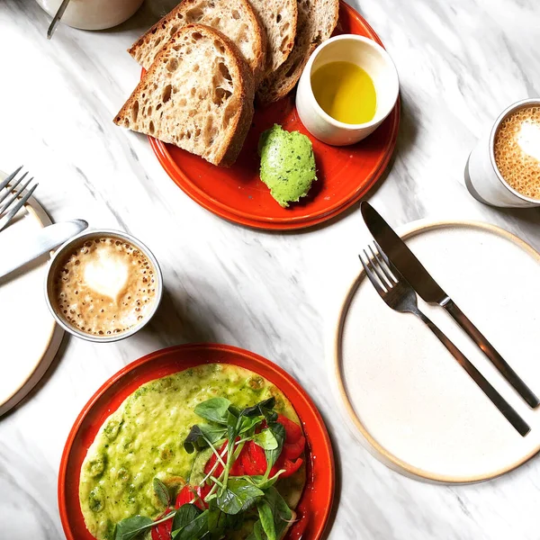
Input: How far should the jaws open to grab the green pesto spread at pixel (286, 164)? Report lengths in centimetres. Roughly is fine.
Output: 4
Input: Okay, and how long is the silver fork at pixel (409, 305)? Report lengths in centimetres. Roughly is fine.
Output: 19
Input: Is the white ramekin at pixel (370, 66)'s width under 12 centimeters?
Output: Yes.
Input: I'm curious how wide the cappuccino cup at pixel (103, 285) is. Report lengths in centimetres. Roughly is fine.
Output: 8
